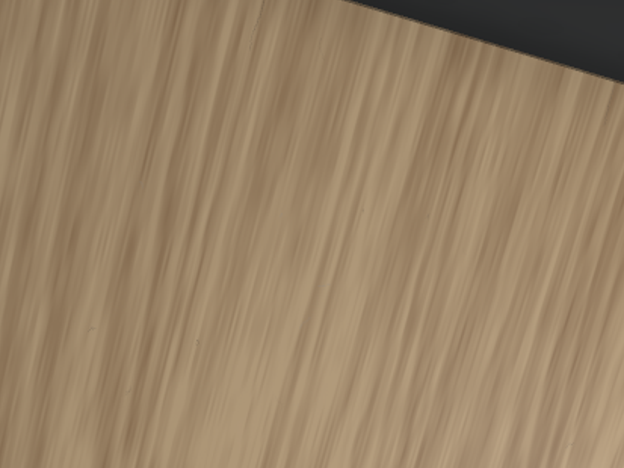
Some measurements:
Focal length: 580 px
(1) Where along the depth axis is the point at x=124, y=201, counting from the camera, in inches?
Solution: I'd estimate 12.4in.
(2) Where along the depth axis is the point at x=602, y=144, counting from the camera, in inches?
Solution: I'd estimate 13.1in.
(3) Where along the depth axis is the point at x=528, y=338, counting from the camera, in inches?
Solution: I'd estimate 13.1in.
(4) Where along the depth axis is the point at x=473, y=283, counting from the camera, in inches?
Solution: I'd estimate 13.0in.
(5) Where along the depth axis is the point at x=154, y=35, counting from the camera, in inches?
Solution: I'd estimate 12.3in.
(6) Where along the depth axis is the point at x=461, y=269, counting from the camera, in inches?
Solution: I'd estimate 13.0in.
